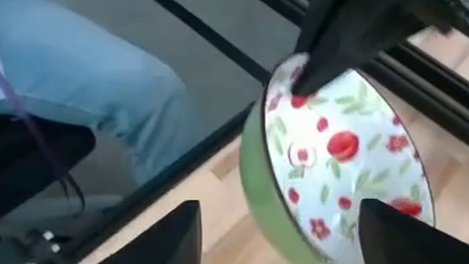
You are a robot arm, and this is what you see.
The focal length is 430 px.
- sideways alignment to the bowl at pixel x=337, y=173 (inches; use signs: + is right): 1.6
- forward distance from the jaw tips along the gripper's pointing direction to the bowl at pixel x=337, y=173 (inches): 5.3
